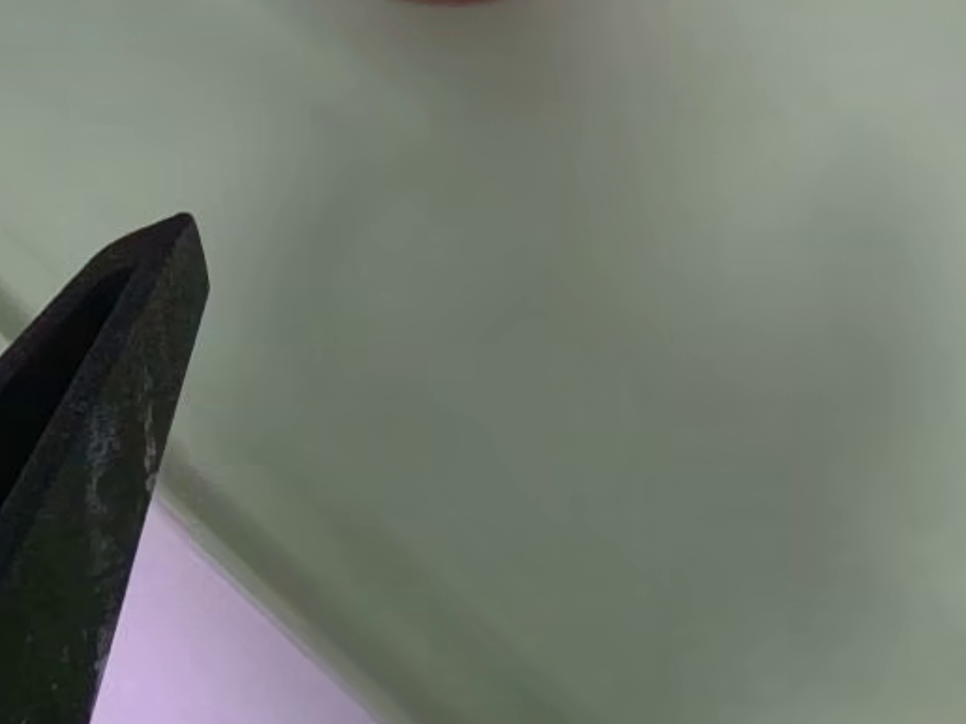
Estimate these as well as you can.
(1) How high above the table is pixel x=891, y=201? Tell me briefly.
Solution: Relative to the table, the height of pixel x=891, y=201 is 0 mm.
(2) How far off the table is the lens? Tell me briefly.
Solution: The camera is 219 mm above the table.
